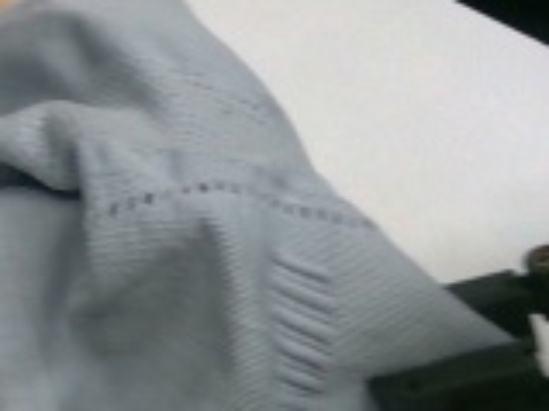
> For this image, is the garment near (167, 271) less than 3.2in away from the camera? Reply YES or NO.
NO
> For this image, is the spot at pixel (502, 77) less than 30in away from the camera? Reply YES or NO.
YES
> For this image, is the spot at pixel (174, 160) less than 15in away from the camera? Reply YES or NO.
YES
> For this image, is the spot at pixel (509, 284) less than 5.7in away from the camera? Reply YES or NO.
NO
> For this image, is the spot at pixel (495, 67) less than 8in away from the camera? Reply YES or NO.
NO
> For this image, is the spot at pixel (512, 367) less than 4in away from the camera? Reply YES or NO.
NO
